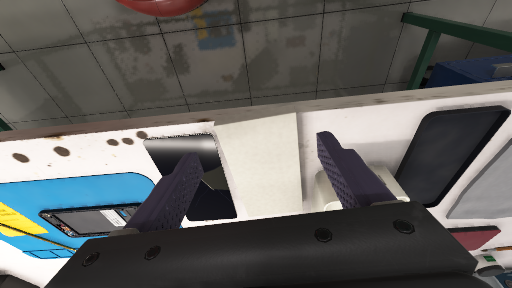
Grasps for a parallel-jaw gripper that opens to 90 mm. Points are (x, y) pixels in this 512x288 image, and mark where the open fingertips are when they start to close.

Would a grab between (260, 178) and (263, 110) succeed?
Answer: No

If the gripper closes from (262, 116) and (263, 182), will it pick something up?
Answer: No

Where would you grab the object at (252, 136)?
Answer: [[231, 182], [305, 157]]

